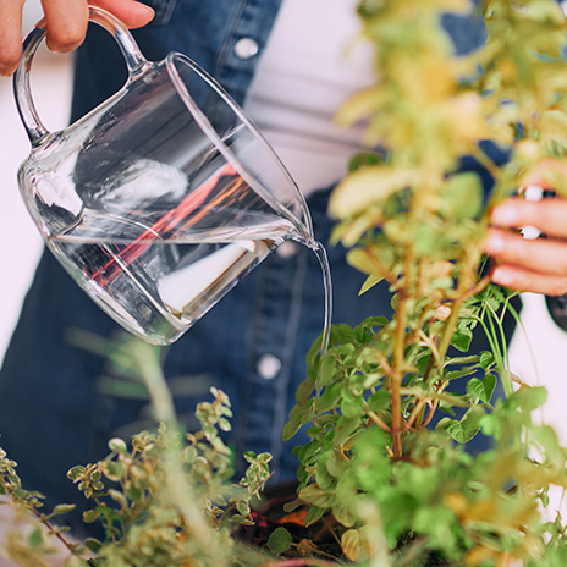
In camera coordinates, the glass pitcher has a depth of 33.6 cm.
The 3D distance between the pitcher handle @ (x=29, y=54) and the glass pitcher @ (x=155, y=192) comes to 10.9 cm.
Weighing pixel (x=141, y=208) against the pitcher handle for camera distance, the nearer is pixel (x=141, y=208).
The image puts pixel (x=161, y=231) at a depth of 34.4 cm.
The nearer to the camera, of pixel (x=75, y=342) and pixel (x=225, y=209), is pixel (x=225, y=209).
